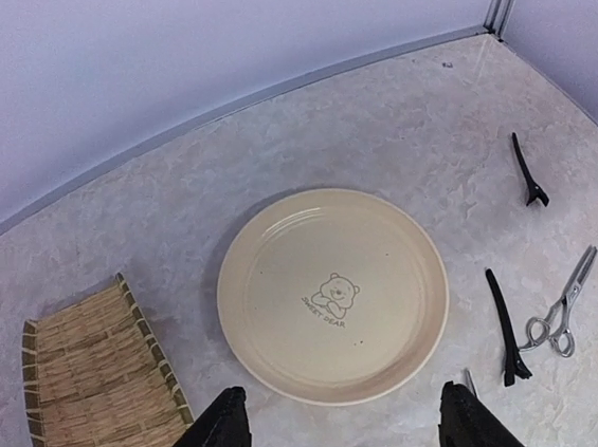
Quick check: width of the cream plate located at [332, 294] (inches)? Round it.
Looks like 8 in.
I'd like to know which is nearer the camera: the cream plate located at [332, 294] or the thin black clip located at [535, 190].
the cream plate
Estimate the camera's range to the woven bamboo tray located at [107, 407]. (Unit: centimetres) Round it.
About 26 cm from the camera.
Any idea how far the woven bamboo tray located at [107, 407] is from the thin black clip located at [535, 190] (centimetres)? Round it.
That's roughly 50 cm.
